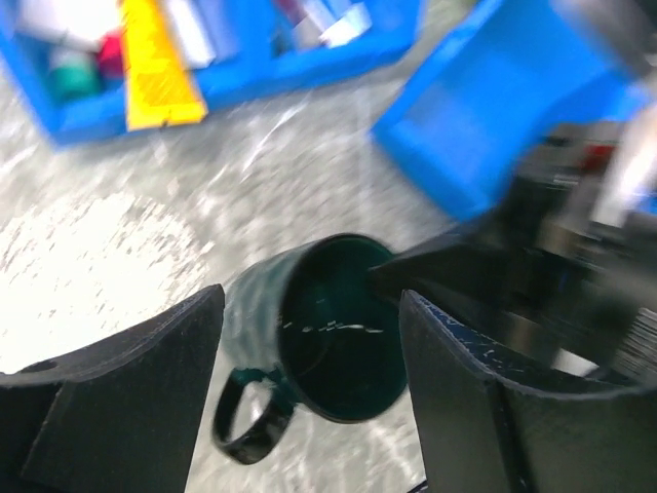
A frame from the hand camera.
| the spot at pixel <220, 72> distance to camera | 29.7 cm |
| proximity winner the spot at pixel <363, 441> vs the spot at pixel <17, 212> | The spot at pixel <17, 212> |
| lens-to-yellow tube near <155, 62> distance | 26.9 cm |
